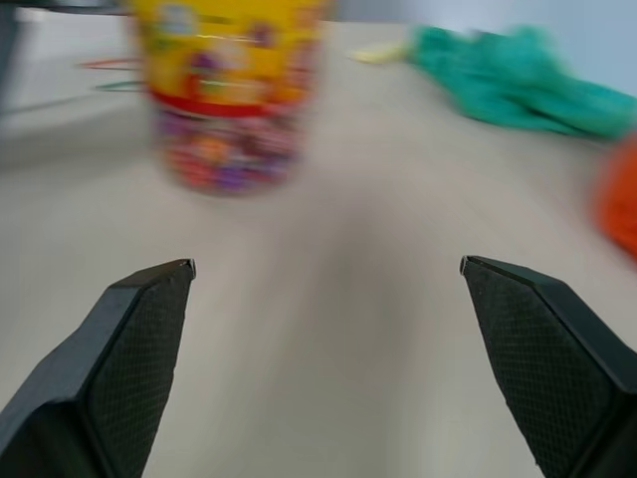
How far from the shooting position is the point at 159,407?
0.077 metres

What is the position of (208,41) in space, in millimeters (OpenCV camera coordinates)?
(-60, -114, 225)

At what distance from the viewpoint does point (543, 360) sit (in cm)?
6.9

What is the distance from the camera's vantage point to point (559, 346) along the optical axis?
0.066 meters

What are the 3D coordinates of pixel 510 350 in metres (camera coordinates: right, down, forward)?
(0.041, 0.023, 0.080)

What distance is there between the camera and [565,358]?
6.4 centimetres

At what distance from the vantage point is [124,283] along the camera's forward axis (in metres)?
0.076

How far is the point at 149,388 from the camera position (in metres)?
0.072

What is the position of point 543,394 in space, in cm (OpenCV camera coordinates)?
(4.1, 2.8, 6.9)

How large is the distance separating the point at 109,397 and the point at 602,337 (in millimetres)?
78

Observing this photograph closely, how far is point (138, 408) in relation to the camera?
6.8 cm

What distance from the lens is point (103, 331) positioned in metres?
0.063

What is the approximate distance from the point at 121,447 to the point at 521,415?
72 millimetres

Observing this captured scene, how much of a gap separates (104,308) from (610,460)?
0.275 ft

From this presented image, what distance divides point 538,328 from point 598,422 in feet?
0.056

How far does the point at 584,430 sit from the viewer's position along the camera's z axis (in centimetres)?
6.0

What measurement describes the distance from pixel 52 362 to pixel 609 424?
0.083 meters
